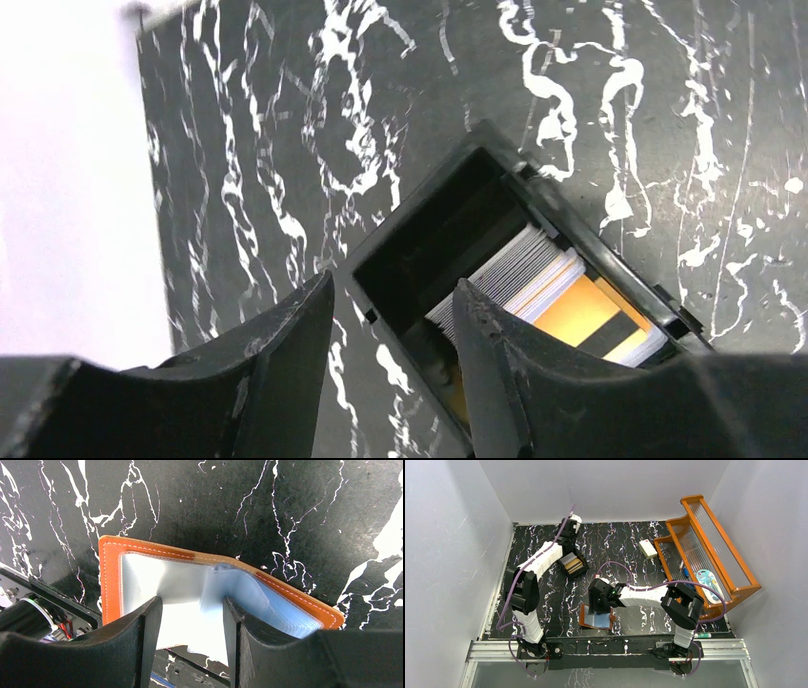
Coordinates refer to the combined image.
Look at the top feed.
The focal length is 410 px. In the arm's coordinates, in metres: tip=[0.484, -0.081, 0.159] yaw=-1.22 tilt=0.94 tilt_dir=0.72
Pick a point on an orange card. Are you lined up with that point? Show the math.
Orange card: at (583, 310)
Spot straight below the gripper: (479, 256)
Offset right in the image ≈ 0.063 m
Offset up in the image ≈ -0.020 m
Image right, in the arm's axes = (cos(yaw), sin(yaw)) = (cos(-1.22), sin(-1.22)) = (0.344, -0.939)
Image up, in the arm's axes = (-sin(yaw), cos(yaw)) = (0.939, 0.344)
Move = offset right × image right + offset up × image up = 0.063 × (0.344, -0.939) + (-0.020) × (0.939, 0.344) = (0.003, -0.066) m
New position = tip + move = (0.484, -0.081) + (0.003, -0.066) = (0.487, -0.147) m
Distance to move = √(0.003² + (-0.066)²) = 0.066 m
Lined up (within 0.02 m)? 0.066 ≥ 0.02, so no
